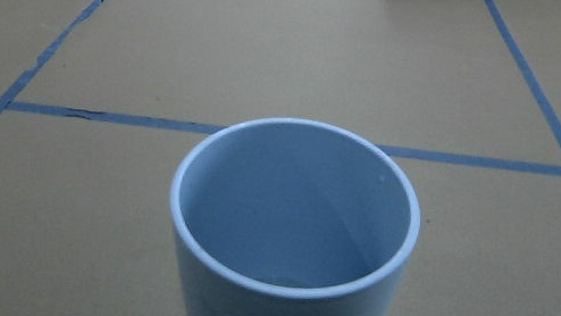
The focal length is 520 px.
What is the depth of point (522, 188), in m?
0.333
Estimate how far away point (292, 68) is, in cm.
43.6
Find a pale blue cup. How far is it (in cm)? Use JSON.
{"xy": [298, 217], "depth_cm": 21.9}
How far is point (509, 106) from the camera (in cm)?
41.1
